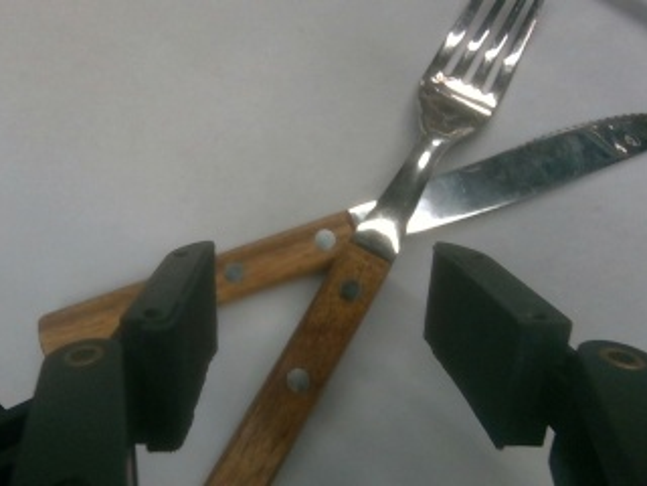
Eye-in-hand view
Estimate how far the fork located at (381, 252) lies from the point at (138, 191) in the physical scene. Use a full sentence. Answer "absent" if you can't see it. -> The point at (138, 191) and the fork located at (381, 252) are 8.1 cm apart.
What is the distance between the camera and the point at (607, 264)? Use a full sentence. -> The scene depth at the point at (607, 264) is 13.6 cm.
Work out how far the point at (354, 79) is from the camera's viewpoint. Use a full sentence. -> The point at (354, 79) lies at roughly 14.4 cm from the camera.
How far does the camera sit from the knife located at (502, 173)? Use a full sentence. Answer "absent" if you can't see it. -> The z-distance from the camera to the knife located at (502, 173) is 13.6 cm.
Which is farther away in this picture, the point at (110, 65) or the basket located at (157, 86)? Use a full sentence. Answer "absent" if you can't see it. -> absent
